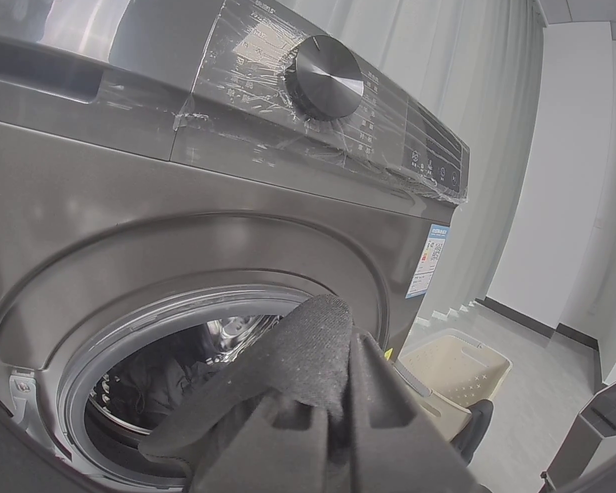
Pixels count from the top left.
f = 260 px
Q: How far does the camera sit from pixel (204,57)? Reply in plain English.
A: I'd say 113 mm.
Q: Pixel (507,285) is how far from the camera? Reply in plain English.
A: Roughly 1964 mm from the viewpoint.
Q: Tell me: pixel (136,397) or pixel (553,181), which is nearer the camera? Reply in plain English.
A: Should be pixel (136,397).
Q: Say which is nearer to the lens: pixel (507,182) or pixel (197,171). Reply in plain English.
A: Pixel (197,171) is closer.
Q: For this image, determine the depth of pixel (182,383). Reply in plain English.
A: Somewhere near 444 mm.
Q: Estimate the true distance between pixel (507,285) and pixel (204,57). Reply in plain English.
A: About 2655 mm apart.
